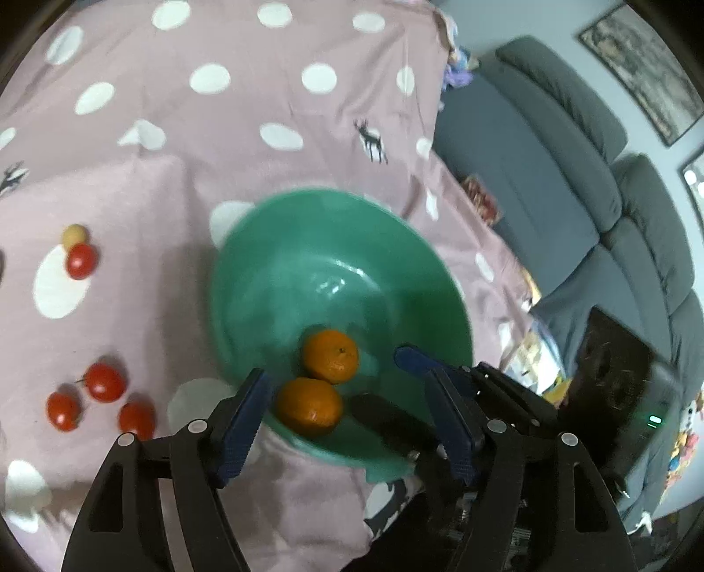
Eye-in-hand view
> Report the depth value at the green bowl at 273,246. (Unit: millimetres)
roughly 214 mm
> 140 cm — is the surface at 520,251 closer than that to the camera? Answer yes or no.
yes
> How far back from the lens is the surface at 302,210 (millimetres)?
roughly 207 mm
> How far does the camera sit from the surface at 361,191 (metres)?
roughly 0.378 m
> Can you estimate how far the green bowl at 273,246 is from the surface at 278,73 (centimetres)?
roughly 39.0 cm
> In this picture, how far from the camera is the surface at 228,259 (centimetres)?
roughly 14.7 cm
